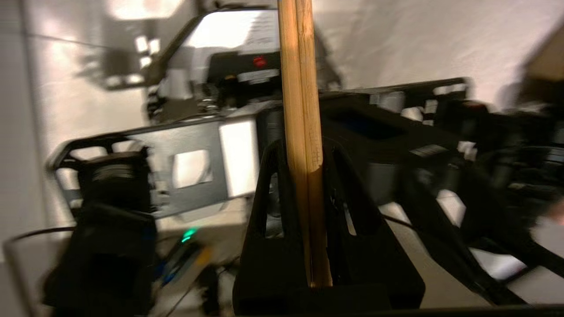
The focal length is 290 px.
In this image, the surface at (97, 105) is behind the surface at (159, 147) by roughly 16.6 in.
Out of the surface at (405, 14) and the surface at (90, 67), closest to the camera is the surface at (90, 67).
Of the surface at (403, 180) and the surface at (191, 147), the camera is farther from the surface at (191, 147).
